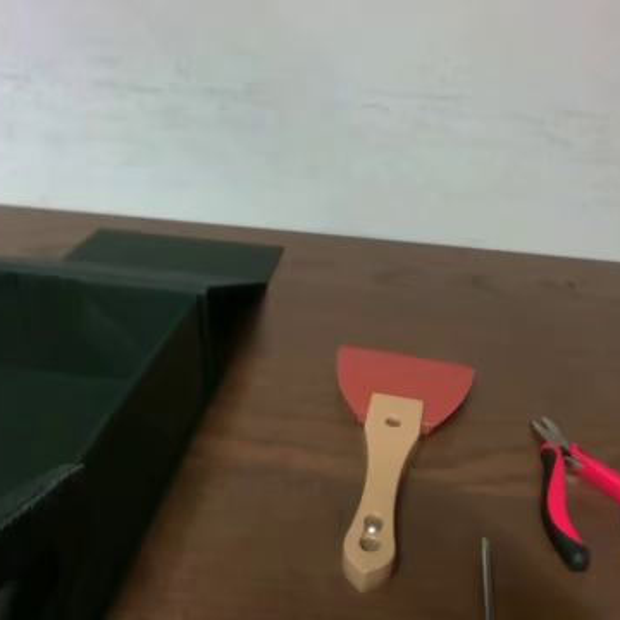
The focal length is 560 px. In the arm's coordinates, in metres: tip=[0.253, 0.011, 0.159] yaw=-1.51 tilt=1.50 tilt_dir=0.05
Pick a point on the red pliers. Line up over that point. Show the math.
Red pliers: at (562, 453)
Going straight down, the gripper lands: below the image
Offset right in the image ≈ 0.132 m
Offset up in the image ≈ 0.188 m
Image right, in the arm's axes = (cos(yaw), sin(yaw)) = (cos(-1.51), sin(-1.51)) = (0.061, -0.998)
Image up, in the arm's axes = (-sin(yaw), cos(yaw)) = (0.998, 0.061)
Move = offset right * image right + offset up * image up = 0.132 * (0.061, -0.998) + 0.188 * (0.998, 0.061) = (0.196, -0.120) m
Target = tip + move = (0.253, 0.011) + (0.196, -0.120) = (0.449, -0.109) m
Distance to move = sqrt(0.196^2 + (-0.120)^2) = 0.230 m
Lined up to begin with (within 0.02 m)? 0.230 >= 0.02, so no
